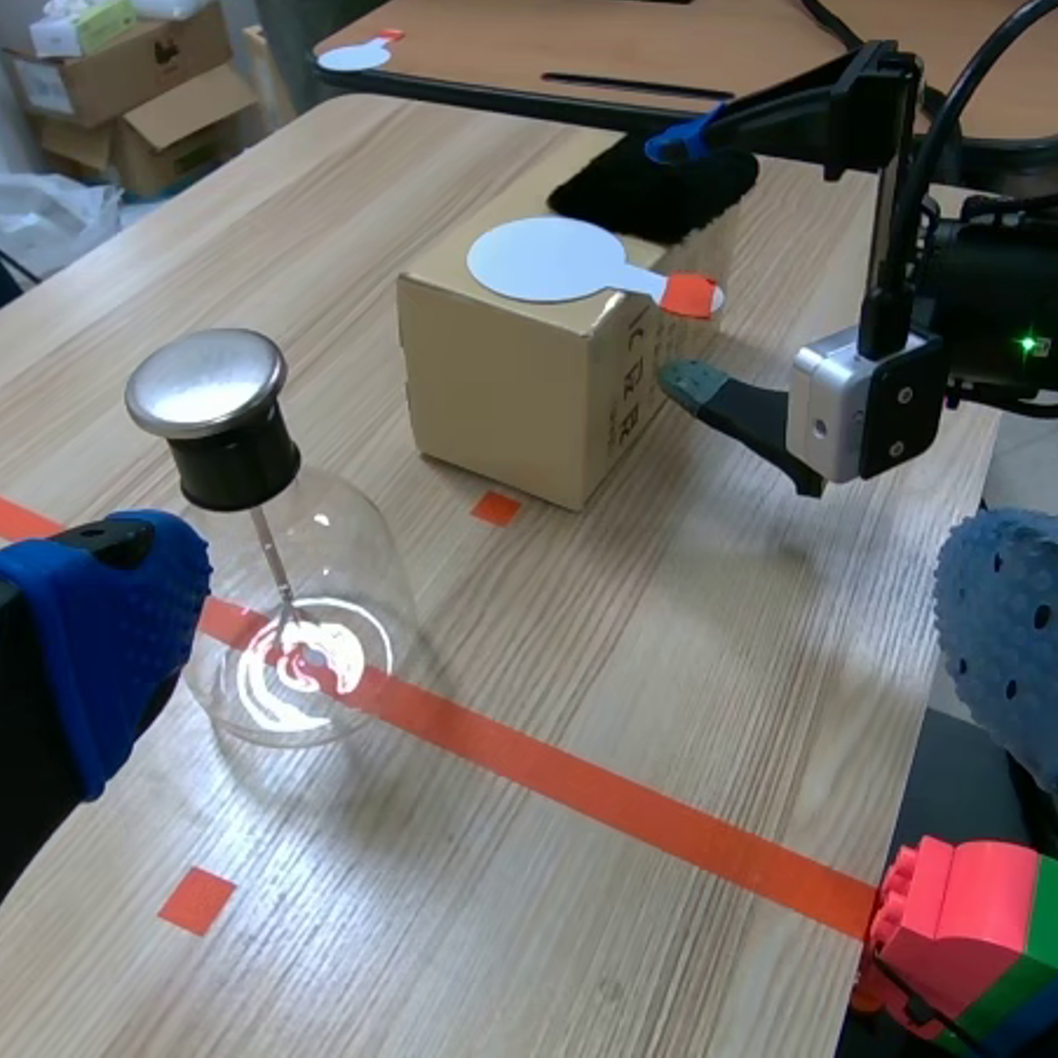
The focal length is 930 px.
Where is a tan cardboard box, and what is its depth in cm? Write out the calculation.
Location: (87, 90)
Endpoints: (21, 96), (228, 46)
Span in the image = sqrt((228 - 21)**2 + (96 - 46)**2) = 213 px
Physical span ~ 50.1 cm
Distance from the camera = focal length * physical span / span in the image = 930 * 50.1 / 213 = 218.7 cm
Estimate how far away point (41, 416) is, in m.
0.524
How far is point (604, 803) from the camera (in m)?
0.342
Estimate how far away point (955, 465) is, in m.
0.457
